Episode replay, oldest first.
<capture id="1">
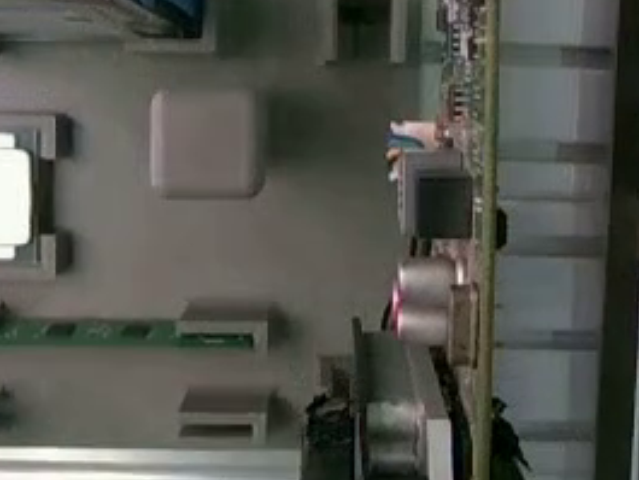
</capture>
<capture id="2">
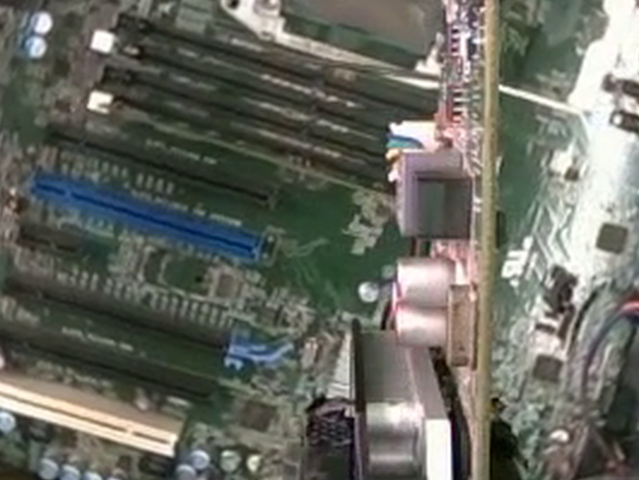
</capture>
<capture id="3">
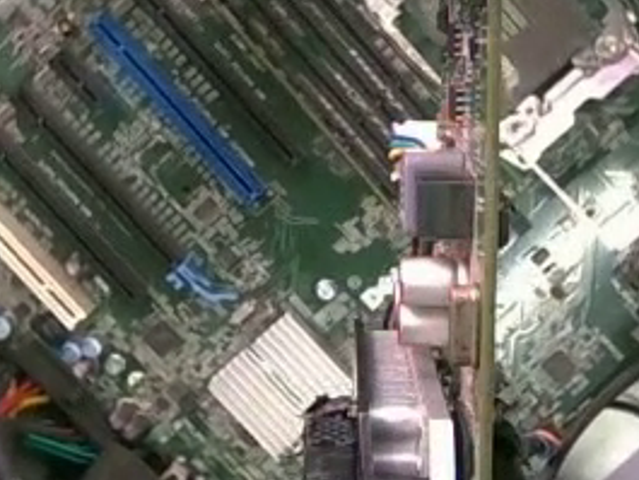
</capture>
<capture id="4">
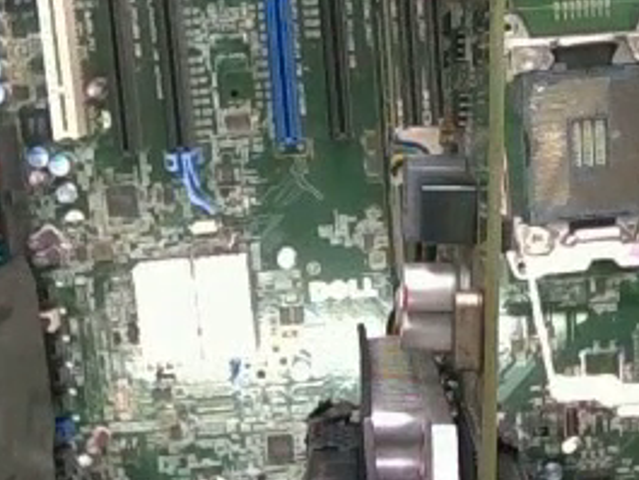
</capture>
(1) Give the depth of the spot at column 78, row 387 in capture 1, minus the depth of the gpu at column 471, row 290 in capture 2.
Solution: 0.273 metres
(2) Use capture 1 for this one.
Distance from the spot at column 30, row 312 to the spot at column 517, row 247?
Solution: 0.203 metres
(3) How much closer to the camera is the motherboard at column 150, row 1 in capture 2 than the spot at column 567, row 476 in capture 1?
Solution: 0.054 metres
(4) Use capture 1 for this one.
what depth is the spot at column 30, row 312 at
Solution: 0.398 metres
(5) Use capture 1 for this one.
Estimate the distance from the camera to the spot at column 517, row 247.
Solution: 0.397 metres
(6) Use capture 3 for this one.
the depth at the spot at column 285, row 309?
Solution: 0.376 metres
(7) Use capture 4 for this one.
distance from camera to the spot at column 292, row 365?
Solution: 0.382 metres
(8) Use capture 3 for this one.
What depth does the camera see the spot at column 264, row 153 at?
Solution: 0.365 metres
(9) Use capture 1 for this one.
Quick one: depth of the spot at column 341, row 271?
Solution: 0.394 metres
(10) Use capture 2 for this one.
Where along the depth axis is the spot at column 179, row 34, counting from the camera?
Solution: 0.351 metres
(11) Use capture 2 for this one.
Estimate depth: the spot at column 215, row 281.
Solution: 0.375 metres
